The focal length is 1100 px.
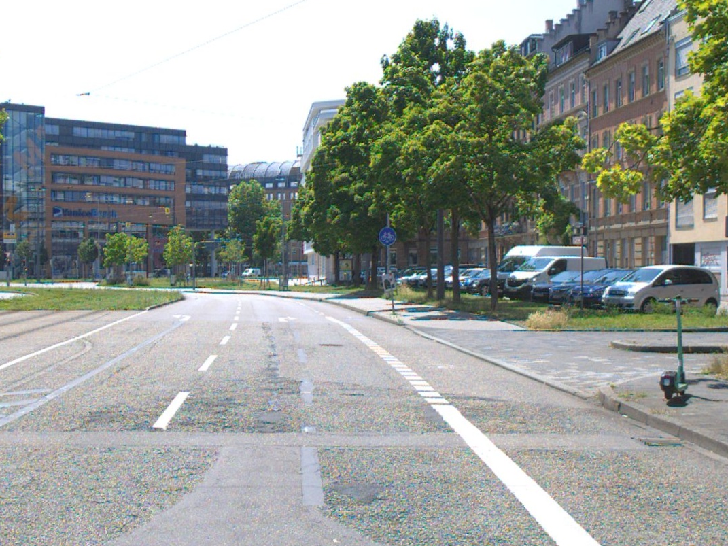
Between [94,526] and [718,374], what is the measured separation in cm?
1066

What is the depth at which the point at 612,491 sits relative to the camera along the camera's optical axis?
26.2 feet

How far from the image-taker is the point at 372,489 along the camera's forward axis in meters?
7.80

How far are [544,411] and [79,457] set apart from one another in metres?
5.86

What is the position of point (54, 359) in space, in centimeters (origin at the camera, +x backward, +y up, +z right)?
(-1787, -136, -510)

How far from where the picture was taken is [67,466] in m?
8.30

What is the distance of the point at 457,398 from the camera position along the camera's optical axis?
534 inches

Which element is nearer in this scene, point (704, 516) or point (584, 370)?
point (704, 516)

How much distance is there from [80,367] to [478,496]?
10.4 meters

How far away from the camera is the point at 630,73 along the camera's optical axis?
71023 mm

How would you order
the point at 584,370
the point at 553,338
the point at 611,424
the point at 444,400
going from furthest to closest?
the point at 553,338
the point at 584,370
the point at 444,400
the point at 611,424

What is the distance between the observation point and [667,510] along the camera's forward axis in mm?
7360

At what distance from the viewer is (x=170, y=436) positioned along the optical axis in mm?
9968

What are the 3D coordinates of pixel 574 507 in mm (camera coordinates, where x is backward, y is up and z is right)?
(-7362, -1484, 1395)

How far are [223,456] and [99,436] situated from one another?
5.02 ft

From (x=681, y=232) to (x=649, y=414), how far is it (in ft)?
175

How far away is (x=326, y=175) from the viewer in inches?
2772

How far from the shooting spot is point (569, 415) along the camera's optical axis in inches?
484

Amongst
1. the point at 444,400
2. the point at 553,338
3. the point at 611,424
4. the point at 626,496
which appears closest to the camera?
the point at 626,496

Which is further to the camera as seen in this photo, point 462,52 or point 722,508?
point 462,52

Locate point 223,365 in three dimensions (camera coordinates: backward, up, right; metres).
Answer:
(-17.20, -1.39, -2.22)

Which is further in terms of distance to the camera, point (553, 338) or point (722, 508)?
point (553, 338)

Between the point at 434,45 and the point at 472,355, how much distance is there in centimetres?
2771
